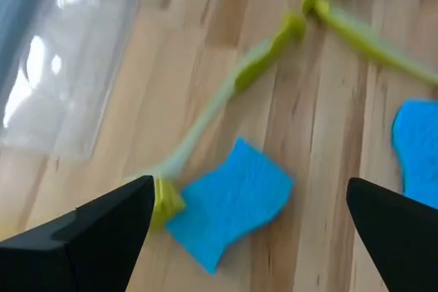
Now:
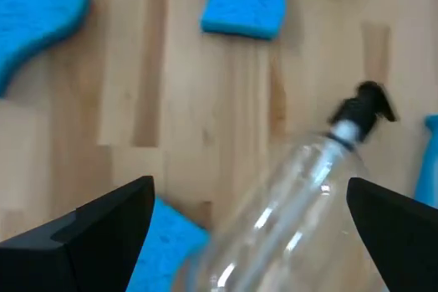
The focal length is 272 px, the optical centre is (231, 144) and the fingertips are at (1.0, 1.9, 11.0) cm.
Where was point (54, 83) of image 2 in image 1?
[254, 263]
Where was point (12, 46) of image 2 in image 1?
[234, 232]
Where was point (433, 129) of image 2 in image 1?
out of view
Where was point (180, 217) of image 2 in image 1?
out of view
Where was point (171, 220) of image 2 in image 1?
out of view
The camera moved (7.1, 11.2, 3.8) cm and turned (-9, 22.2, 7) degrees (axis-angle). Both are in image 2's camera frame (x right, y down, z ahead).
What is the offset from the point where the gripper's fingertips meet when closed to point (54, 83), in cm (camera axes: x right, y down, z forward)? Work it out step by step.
In image 1: (254, 263)
Lens distortion: small
With the camera's turn undone = (254, 263) rotated by (9, -22.2, -7) degrees = (160, 221)
Parallax in y = 221 - 83 = 138 px
Pixels from centre = 221 - 144 = 77 px
Depth = (focal length * move down - pixels from centre * move ahead) / parallax = (272 * 11.2 - 77 * 3.8) / 138 = (3046.4 - 292.6) / 138 = 2753.8 / 138 = 20.0 cm
Right of the camera ~ -13.2 cm
Down from the camera ~ -4.6 cm
From the fingertips = (right, down, depth) - fingertips = (-13.2, -4.6, 20.0) - (1.0, 1.9, 11.0) = (-14.2, -6.5, 9.0) cm
Would the fingertips close on that exact spot? no
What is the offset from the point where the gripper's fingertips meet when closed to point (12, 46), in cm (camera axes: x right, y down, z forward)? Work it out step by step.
In image 1: (234, 232)
Lens distortion: small
With the camera's turn undone = (234, 232) rotated by (9, -22.2, -7) degrees = (134, 196)
Parallax in y = 196 - 46 = 150 px
Pixels from centre = 196 - 144 = 52 px
Depth = (focal length * move down - pixels from centre * move ahead) / parallax = (272 * 11.2 - 52 * 3.8) / 150 = (3046.4 - 197.6) / 150 = 2848.8 / 150 = 19.0 cm
Right of the camera ~ -15.5 cm
Down from the camera ~ -7.0 cm
From the fingertips = (right, down, depth) - fingertips = (-15.5, -7.0, 19.0) - (1.0, 1.9, 11.0) = (-16.5, -8.9, 8.0) cm
Would the fingertips close on that exact spot? no
